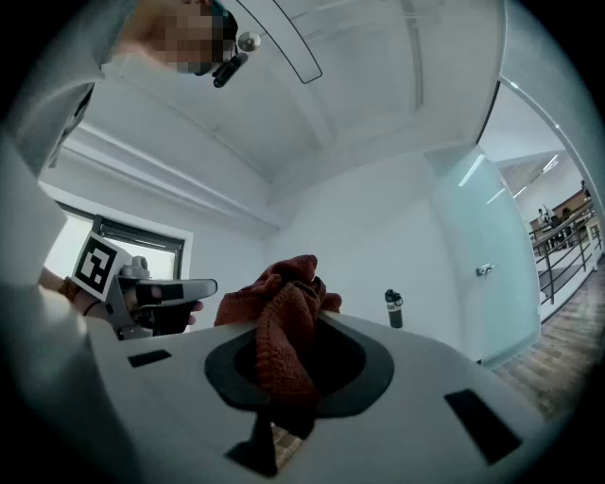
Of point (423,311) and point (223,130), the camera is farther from point (223,130).
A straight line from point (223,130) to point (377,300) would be 10 feet long.
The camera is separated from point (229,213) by 5 feet.
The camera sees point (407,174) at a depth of 4 feet.
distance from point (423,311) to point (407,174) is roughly 5 feet
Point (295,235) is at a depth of 6 feet.
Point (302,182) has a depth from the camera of 7 feet.
